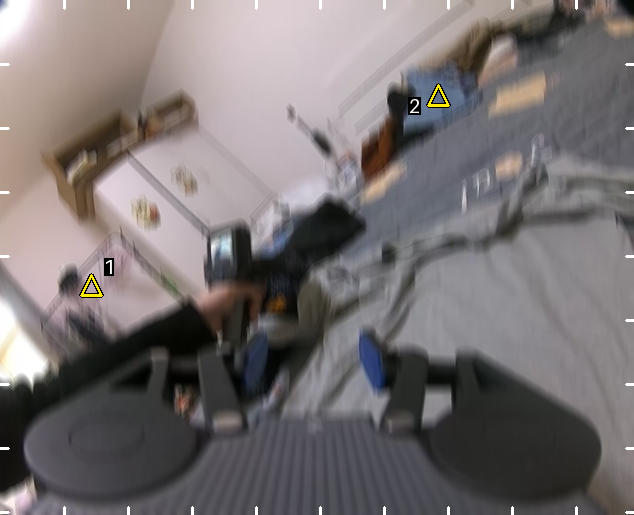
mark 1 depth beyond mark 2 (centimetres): 100
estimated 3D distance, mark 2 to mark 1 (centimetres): 261
